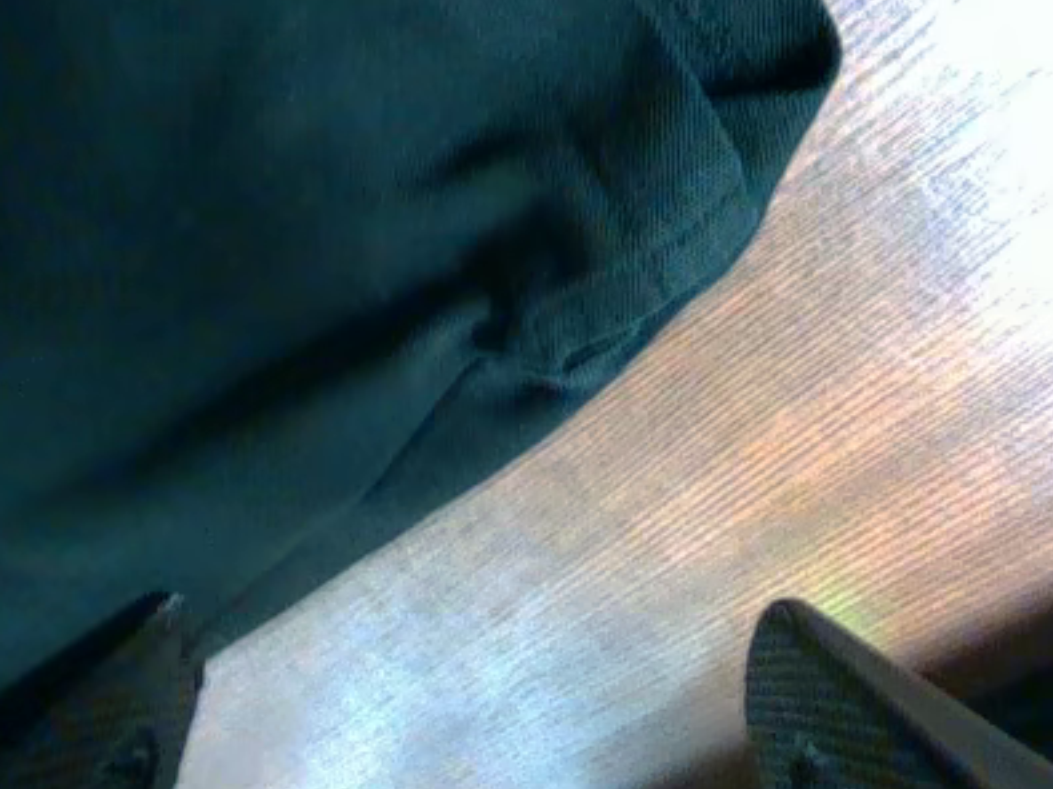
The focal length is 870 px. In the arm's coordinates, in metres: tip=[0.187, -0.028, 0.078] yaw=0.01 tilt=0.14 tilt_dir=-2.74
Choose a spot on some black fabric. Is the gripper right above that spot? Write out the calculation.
Black fabric: pixel (195, 169)
Spot straight below the gripper: (522, 337)
Offset right in the image ~ -0.066 m
Offset up in the image ~ 0.023 m
Image right, in the arm's axes = (cos(yaw), sin(yaw)) = (cos(0.01), sin(0.01)) = (1.000, 0.010)
Image up, in the arm's axes = (-sin(yaw), cos(yaw)) = (-0.010, 1.000)
Move = offset right * image right + offset up * image up = -0.066 * (1.000, 0.010) + 0.023 * (-0.010, 1.000) = (-0.066, 0.022) m
Target = tip + move = (0.187, -0.028) + (-0.066, 0.022) = (0.121, -0.006) m
Distance to move = sqrt((-0.066)**2 + 0.022**2) = 0.070 m
Lined up (within 0.02 m)? 0.070 >= 0.02, so no
